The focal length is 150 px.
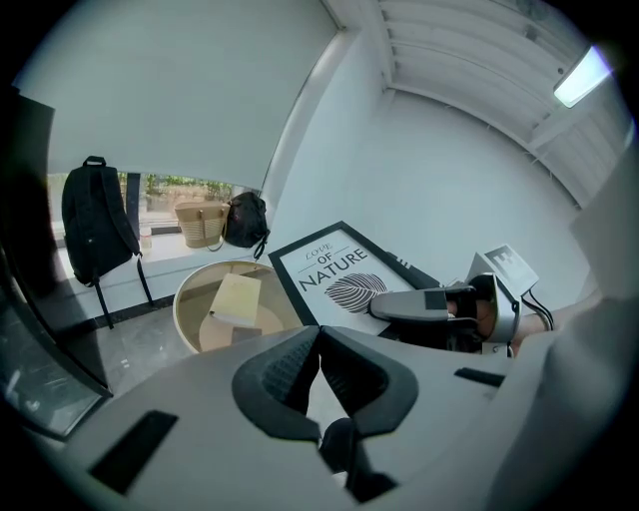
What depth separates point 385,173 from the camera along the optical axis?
66.84 inches

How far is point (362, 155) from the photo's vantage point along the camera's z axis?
1765 mm

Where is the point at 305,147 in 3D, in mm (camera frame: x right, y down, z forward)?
(-115, -848, 1058)

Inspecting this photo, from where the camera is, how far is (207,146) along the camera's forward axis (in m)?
0.68

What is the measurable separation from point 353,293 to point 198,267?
1.05 m

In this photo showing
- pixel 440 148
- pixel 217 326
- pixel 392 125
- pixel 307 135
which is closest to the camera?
pixel 217 326

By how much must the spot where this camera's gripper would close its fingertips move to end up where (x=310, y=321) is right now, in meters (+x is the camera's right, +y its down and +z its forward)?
(-0.018, 0.020, 0.043)

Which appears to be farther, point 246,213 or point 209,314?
point 246,213

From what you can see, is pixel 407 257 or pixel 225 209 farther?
pixel 407 257

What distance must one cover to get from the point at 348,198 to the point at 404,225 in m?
0.81

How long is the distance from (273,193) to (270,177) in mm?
154

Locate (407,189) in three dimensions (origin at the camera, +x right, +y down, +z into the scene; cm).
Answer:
(108.5, -79.0, 162.0)

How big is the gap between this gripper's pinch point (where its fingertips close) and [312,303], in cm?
6.1

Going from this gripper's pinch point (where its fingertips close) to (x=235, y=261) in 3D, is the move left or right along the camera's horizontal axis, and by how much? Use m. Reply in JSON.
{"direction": "left", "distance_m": 0.493}

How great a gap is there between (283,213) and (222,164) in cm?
61.4

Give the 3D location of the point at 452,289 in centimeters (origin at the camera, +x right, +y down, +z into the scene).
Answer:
(12.7, 3.5, 11.4)

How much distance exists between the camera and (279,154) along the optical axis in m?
1.11

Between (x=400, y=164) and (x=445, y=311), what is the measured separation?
2101 mm

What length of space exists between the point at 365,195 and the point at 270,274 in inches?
63.11

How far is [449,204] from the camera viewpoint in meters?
1.42

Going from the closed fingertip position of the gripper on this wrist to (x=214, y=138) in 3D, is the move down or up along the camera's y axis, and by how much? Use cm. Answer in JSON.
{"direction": "up", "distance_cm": 76.3}

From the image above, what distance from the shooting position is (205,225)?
0.80 m

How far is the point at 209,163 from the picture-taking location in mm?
750

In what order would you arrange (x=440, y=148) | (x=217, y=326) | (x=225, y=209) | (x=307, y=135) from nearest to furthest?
(x=217, y=326), (x=225, y=209), (x=307, y=135), (x=440, y=148)

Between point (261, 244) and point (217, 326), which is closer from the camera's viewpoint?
point (217, 326)

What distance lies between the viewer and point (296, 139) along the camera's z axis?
102.1cm

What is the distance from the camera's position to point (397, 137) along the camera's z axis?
1534 millimetres
